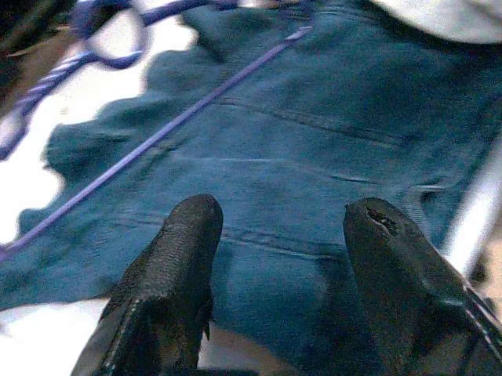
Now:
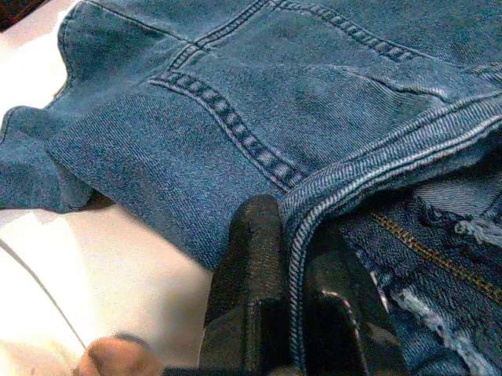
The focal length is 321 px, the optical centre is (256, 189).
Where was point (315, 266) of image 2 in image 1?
on the gripper
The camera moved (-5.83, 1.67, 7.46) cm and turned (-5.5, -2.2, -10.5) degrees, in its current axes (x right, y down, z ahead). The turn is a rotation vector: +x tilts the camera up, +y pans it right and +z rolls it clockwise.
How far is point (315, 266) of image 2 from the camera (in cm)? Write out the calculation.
Match in image 1: it moves with the camera, so can't triangulate
Depth ≈ 6.4 cm
